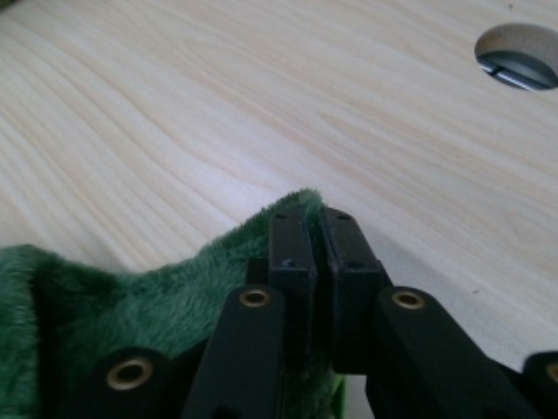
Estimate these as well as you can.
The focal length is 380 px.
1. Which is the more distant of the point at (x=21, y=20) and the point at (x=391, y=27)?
the point at (x=21, y=20)
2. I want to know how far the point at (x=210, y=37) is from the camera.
22.4 centimeters
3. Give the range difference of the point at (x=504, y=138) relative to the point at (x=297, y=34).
-4.3 centimeters
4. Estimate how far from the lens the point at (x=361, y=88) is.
19.6 centimeters
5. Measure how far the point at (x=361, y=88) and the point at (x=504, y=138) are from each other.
7.1 centimeters
